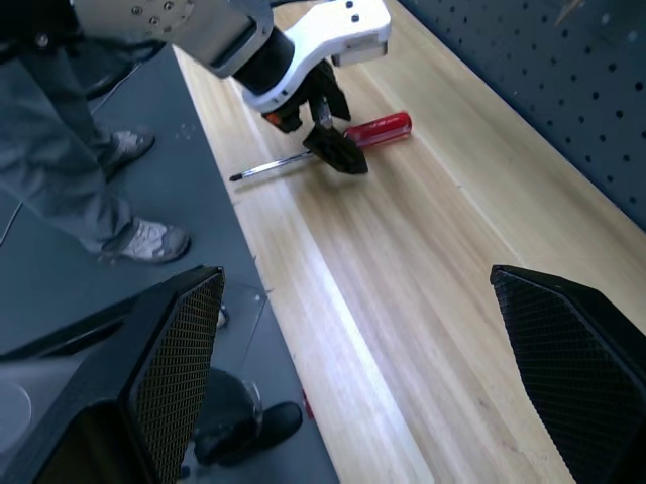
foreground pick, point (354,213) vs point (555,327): point (555,327)
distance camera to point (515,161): 37.3 cm
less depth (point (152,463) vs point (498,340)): point (152,463)
